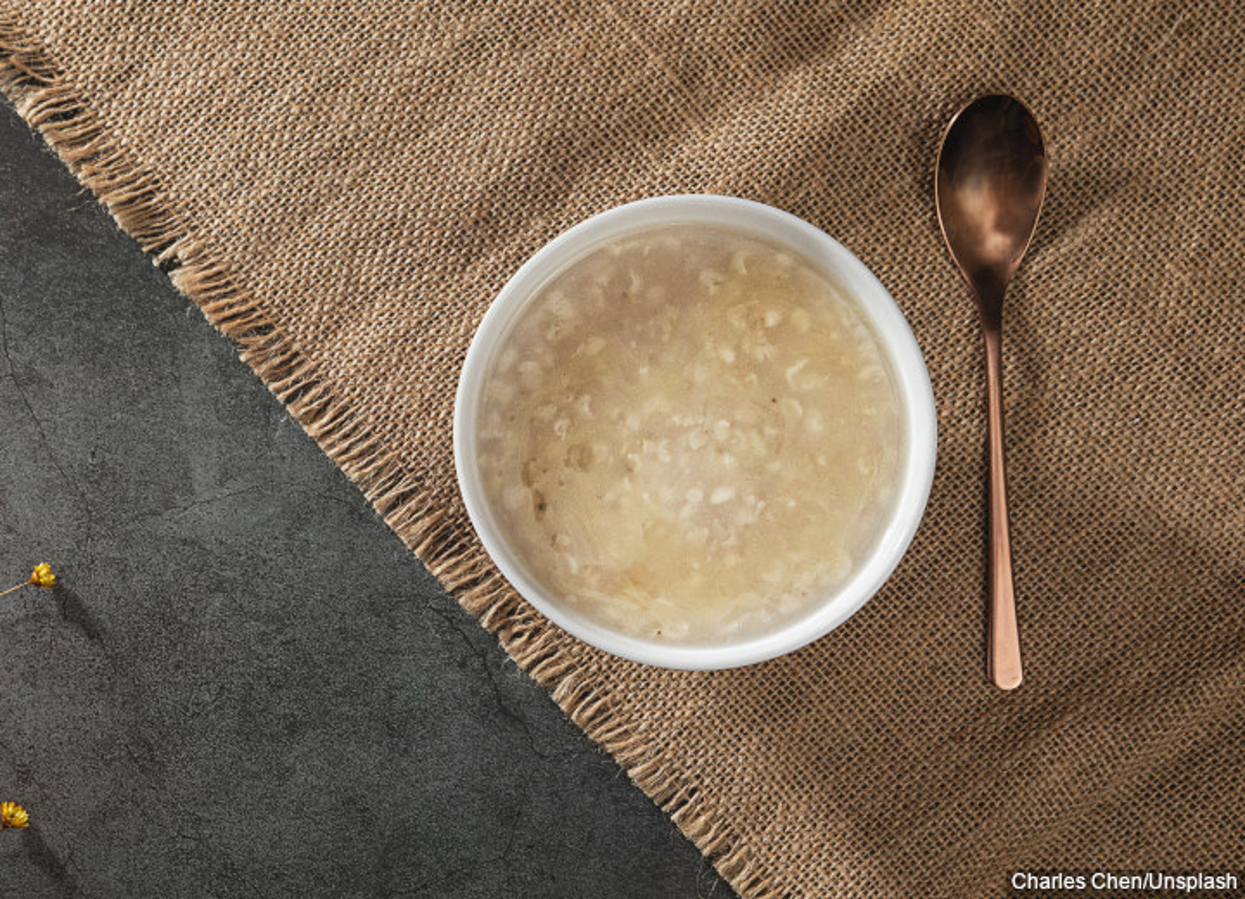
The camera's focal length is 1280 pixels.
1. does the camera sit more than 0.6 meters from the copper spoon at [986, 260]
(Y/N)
N
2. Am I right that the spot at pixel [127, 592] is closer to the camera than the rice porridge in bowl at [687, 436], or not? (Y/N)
N
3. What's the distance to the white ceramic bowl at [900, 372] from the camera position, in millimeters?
377 millimeters
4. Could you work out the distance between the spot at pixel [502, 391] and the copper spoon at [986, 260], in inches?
6.5 inches
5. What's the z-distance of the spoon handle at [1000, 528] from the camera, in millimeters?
412 millimeters
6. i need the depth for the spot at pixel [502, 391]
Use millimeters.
378 millimeters
